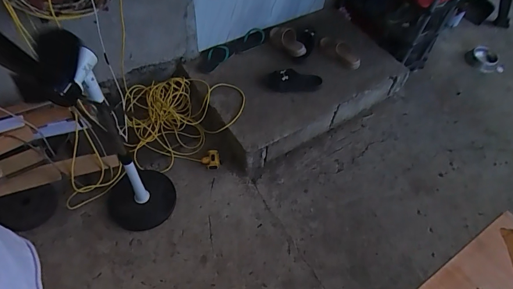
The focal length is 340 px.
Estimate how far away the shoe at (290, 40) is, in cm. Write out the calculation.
Edges: (270, 31), (305, 53)
True span across the line of sight: about 22.3 cm
Span in pixels = sqrt((305 - 270)^2 + (53 - 31)^2) = 41 px
Depth = focal length * true span / span in pixels = 340 * 22.3 / 41 = 184.9 cm
